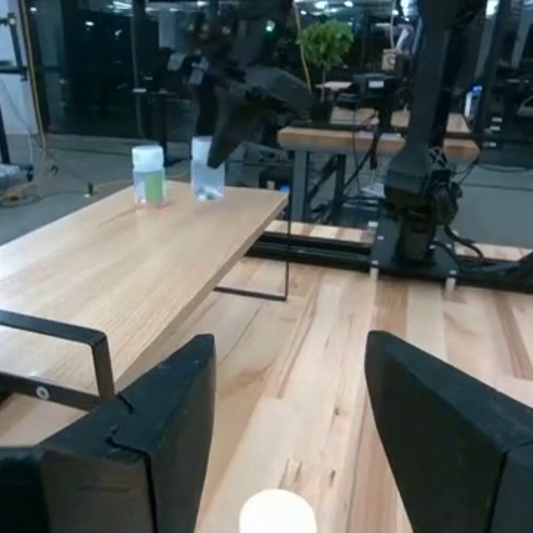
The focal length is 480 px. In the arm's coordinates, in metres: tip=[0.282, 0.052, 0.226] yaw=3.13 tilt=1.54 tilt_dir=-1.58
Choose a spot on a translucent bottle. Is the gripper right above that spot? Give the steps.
Translucent bottle: at (206, 176)
Spot straight below the gripper: below the picture
Gap right in the picture ≈ -0.052 m
Gap up in the picture ≈ 0.400 m
Picture right, in the arm's axes = (cos(yaw), sin(yaw)) = (cos(3.13), sin(3.13)) = (-1.000, 0.012)
Picture up, in the arm's axes = (-sin(yaw), cos(yaw)) = (-0.012, -1.000)
Move = gap right · picture right + gap up · picture up = -0.052 · (-1.000, 0.012) + 0.400 · (-0.012, -1.000) = (0.047, -0.401) m
Goal = tip + move = (0.282, 0.052) + (0.047, -0.401) = (0.329, -0.349) m
Length of the move = √(0.047² + (-0.401)²) = 0.404 m
Lined up (within 0.02 m)? 0.404 ≥ 0.02, so no
